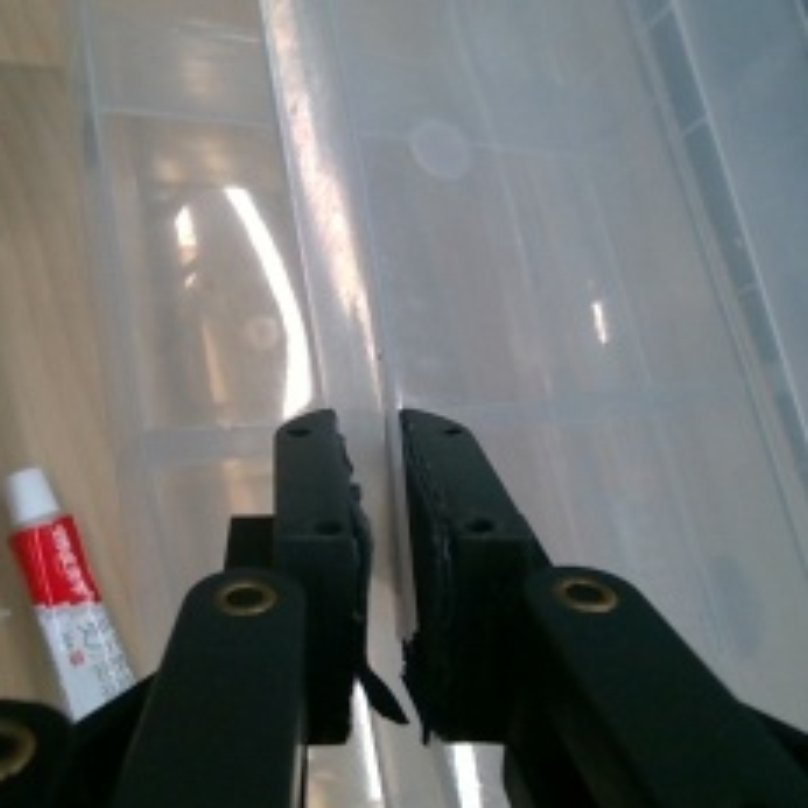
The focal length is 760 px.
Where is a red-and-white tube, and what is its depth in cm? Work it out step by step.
Location: (96, 676)
Endpoints: (33, 601), (92, 578)
Apparent size = sqrt((92 - 33)**2 + (601 - 578)**2) = 63 px
True size ~ 1.8 cm
Depth = focal length * true size / apparent size = 760 * 1.8 / 63 = 21.7 cm
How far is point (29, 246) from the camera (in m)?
0.28
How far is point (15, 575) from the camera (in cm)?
24.7
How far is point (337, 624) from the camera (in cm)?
7.8
